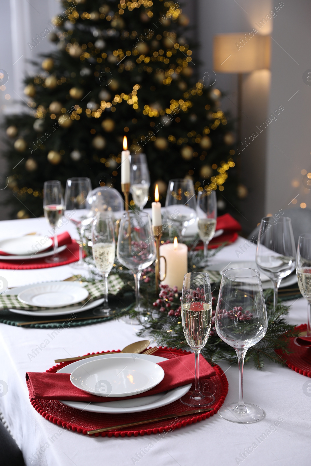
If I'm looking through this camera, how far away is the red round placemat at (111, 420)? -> 1.24 metres
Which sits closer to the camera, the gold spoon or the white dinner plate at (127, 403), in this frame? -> the white dinner plate
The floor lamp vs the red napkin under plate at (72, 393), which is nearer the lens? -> the red napkin under plate
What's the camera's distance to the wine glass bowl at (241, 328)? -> 1.22 metres
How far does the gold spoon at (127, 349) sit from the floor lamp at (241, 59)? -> 3.39 metres
